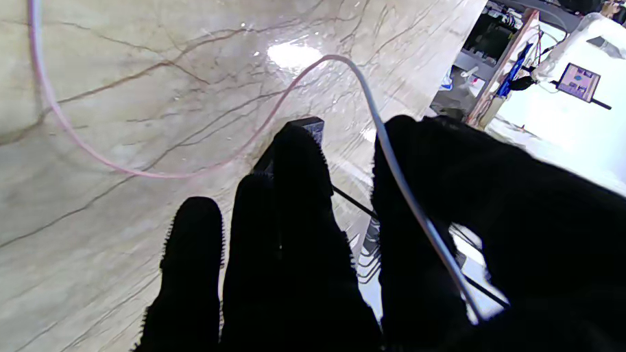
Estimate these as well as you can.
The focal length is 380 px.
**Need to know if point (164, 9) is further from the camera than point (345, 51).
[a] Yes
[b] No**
b

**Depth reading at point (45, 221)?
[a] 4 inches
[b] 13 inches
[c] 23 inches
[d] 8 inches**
d

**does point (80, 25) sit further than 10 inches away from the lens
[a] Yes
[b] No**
b

